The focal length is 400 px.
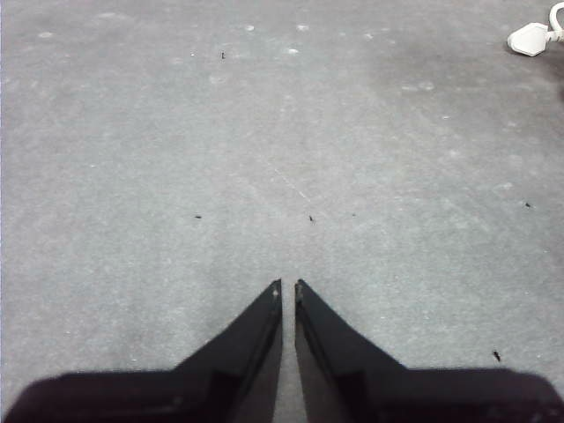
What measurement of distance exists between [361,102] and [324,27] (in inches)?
6.94

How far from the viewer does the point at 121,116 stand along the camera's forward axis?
0.330 metres

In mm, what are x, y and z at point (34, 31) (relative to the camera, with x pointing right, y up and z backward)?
(-288, 205, -454)

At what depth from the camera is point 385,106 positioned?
35.1 cm

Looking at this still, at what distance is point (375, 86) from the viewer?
375 mm

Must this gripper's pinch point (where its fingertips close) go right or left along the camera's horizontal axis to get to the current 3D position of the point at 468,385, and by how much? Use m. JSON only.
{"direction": "right", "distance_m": 0.023}

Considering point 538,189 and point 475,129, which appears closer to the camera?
point 538,189

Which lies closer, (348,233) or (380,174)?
(348,233)

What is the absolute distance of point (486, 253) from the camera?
23.3 cm

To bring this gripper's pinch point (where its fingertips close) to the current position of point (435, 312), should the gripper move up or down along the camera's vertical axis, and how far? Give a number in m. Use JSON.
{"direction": "down", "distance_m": 0.022}

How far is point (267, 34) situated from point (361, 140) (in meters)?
0.223

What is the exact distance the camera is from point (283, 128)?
0.322m

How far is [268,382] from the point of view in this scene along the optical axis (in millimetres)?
100

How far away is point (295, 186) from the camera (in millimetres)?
273

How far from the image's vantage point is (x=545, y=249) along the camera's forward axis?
0.775 feet

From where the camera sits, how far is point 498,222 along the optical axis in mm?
251

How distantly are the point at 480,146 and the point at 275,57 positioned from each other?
0.731 feet

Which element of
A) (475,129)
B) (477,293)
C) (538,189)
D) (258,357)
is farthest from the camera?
(475,129)

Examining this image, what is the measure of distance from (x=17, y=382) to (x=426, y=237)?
0.221m

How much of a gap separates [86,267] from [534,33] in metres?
0.485

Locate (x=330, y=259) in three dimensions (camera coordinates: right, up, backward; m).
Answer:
(0.024, -0.027, -0.228)

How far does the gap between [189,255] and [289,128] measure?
0.472 feet

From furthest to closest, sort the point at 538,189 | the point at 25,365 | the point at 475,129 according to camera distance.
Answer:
the point at 475,129 > the point at 538,189 > the point at 25,365

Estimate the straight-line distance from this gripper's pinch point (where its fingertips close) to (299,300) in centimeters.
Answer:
0.9

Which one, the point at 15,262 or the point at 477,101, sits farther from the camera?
the point at 477,101

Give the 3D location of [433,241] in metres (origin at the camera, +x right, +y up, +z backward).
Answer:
(0.086, -0.018, -0.239)

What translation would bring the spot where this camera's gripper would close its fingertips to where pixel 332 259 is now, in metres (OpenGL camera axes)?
(0.024, 0.002, -0.105)
